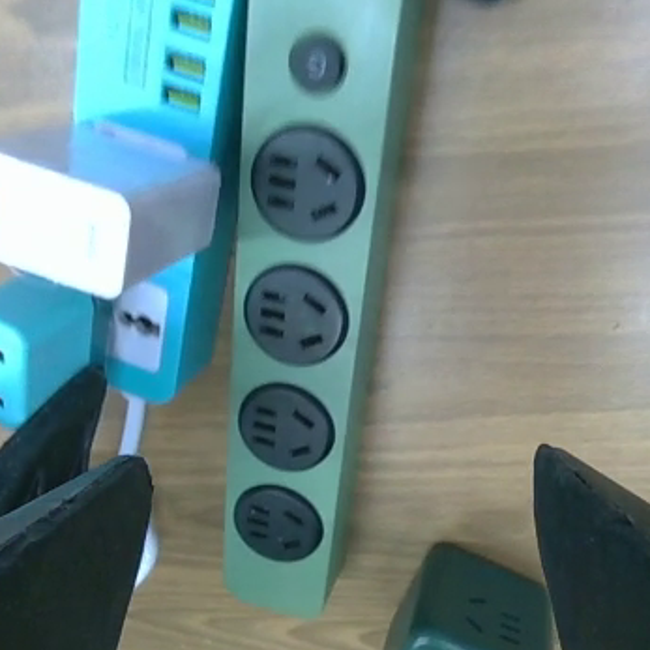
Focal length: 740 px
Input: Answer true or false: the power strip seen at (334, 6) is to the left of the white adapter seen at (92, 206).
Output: false
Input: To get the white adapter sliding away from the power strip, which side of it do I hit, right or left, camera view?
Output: right
